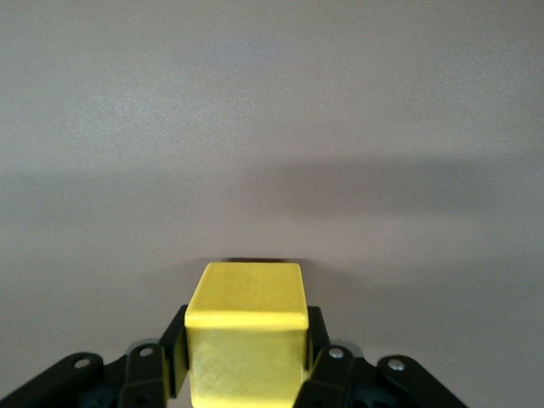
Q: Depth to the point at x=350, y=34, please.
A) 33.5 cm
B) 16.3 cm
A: B) 16.3 cm
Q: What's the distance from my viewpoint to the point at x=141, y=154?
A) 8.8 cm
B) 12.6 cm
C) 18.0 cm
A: C) 18.0 cm
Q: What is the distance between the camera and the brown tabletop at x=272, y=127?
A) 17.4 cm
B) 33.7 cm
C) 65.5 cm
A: A) 17.4 cm
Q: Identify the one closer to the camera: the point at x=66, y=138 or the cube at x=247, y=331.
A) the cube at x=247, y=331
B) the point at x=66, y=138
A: A) the cube at x=247, y=331
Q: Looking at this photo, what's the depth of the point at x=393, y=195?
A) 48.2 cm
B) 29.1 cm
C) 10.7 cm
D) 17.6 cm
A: D) 17.6 cm
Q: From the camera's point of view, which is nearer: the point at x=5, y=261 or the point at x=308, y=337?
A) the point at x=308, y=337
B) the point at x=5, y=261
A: A) the point at x=308, y=337
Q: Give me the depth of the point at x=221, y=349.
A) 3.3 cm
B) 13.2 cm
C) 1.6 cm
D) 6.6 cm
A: B) 13.2 cm
